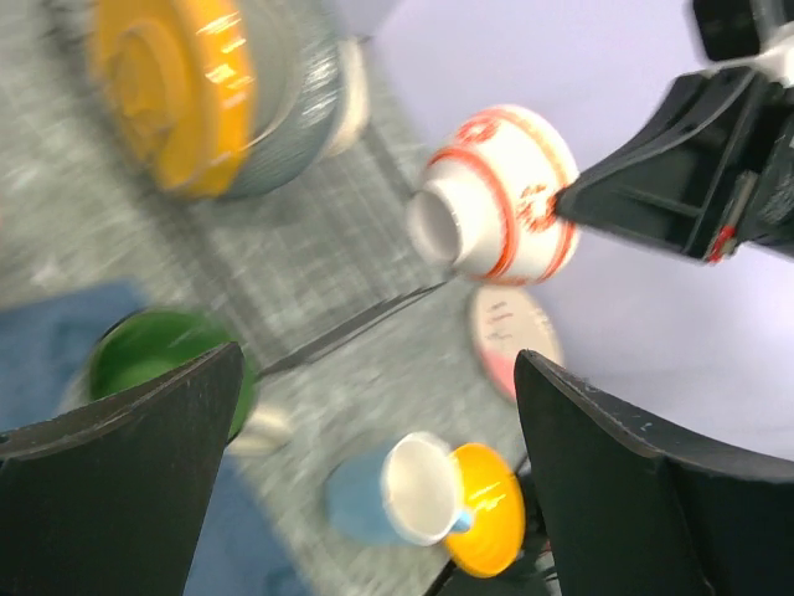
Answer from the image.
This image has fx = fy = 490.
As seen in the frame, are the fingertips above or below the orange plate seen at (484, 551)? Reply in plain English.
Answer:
The fingertips appear above the orange plate seen at (484, 551) in the frame.
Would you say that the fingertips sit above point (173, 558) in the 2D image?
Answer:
Yes
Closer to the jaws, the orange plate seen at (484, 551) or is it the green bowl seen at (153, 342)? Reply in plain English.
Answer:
Nearer: the green bowl
